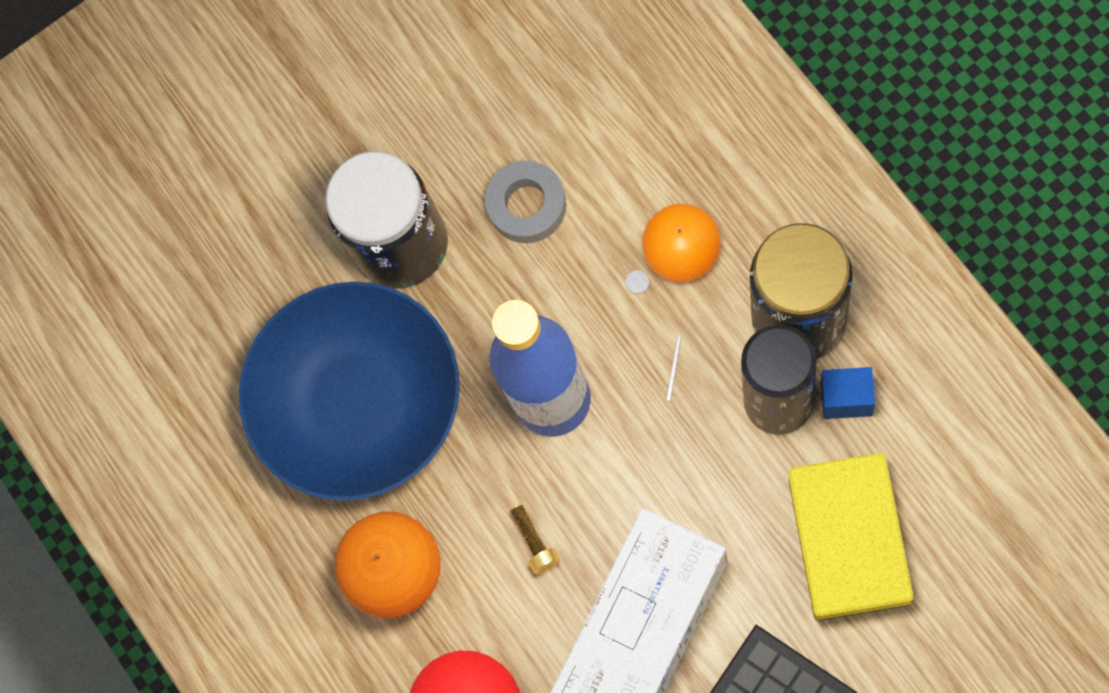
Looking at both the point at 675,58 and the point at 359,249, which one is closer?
the point at 359,249

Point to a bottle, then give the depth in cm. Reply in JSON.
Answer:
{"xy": [538, 370], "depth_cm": 138.2}

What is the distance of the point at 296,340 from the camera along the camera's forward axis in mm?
1563

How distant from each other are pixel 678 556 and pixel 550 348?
0.185m

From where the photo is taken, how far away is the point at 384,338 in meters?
1.566

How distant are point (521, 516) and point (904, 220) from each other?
37.6 cm

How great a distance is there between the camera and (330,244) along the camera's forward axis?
1.599 metres

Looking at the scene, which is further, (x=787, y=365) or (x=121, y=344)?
(x=121, y=344)

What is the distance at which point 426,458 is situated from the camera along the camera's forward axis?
1.506 metres

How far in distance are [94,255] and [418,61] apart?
12.05 inches

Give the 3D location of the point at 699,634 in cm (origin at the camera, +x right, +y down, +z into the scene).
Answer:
(10.8, 21.5, 149.2)

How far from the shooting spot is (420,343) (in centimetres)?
155.2

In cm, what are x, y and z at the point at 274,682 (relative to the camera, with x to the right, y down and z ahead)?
(-21.3, 25.5, 151.7)

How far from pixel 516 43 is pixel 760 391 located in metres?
0.398

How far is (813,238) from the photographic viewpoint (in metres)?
1.416

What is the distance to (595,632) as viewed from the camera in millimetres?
1432

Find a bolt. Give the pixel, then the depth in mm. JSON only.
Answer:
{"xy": [535, 542], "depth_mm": 1506}

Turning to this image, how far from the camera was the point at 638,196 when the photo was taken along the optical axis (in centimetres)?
158.2

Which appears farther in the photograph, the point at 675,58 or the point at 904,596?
the point at 675,58
